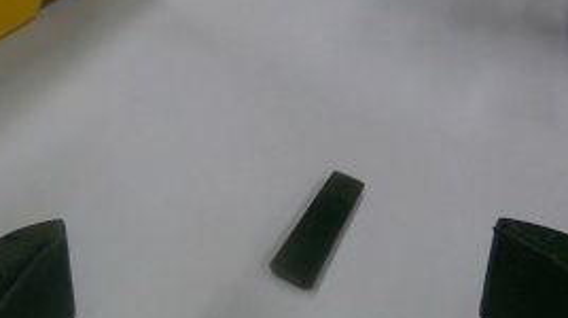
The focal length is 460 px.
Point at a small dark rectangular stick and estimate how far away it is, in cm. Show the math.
Location: (302, 257)
Endpoints: (302, 220), (338, 238)
Span in pixels = √((338 - 302)² + (238 - 220)²) = 40 px
Actual span ≈ 1.7 cm
Distance = focal length · actual span / span in pixels = 460 · 1.7 / 40 = 19.6 cm
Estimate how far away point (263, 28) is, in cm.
30.8
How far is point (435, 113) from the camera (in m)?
0.264
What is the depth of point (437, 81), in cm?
28.5
